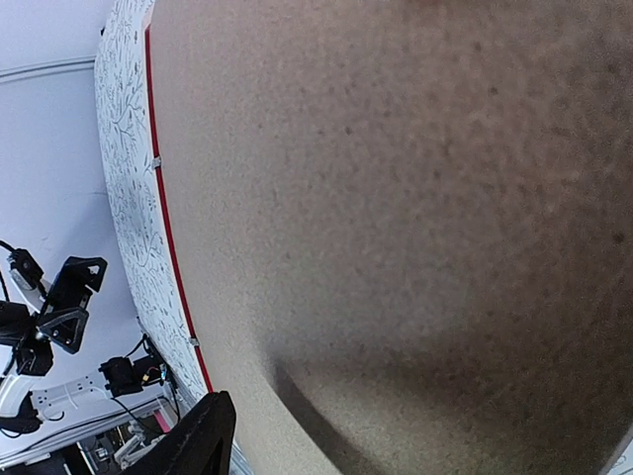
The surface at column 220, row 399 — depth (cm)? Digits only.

9.2

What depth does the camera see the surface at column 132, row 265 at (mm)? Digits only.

650

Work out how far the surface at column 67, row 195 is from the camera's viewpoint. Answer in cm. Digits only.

70.5

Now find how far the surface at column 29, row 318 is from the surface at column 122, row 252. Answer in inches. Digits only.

15.8

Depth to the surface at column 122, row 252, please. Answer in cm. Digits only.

76.0

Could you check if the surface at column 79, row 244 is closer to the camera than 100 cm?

Yes.

